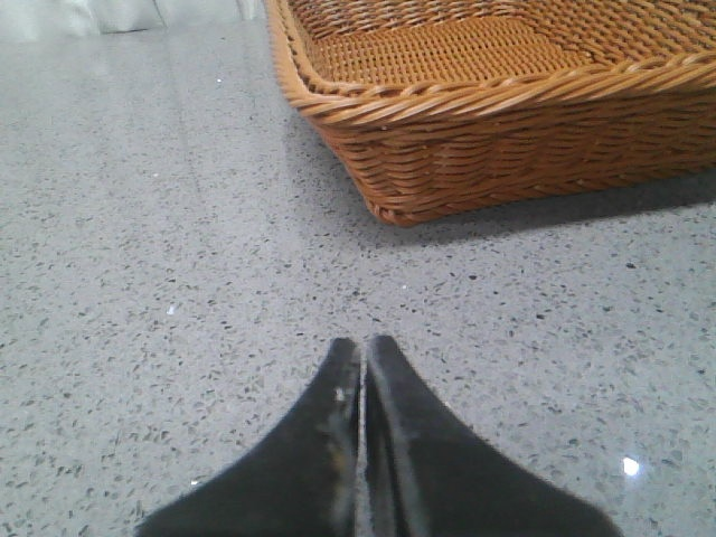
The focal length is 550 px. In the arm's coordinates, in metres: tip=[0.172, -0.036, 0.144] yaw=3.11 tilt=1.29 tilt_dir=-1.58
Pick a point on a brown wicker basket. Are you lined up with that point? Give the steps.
Brown wicker basket: at (503, 123)
Where the gripper would land if lowered vertically: (361, 505)
Offset right in the image ≈ 0.052 m
Offset up in the image ≈ 0.107 m
Image right, in the arm's axes = (cos(yaw), sin(yaw)) = (cos(3.11), sin(3.11)) = (-1.000, 0.032)
Image up, in the arm's axes = (-sin(yaw), cos(yaw)) = (-0.032, -1.000)
Move = offset right × image right + offset up × image up = 0.052 × (-1.000, 0.032) + 0.107 × (-0.032, -1.000) = (-0.055, -0.105) m
Target = tip + move = (0.172, -0.036) + (-0.055, -0.105) = (0.117, -0.141) m
Length of the move = √((-0.055)² + (-0.105)²) = 0.119 m
Lined up (within 0.02 m)? 0.119 ≥ 0.02, so no
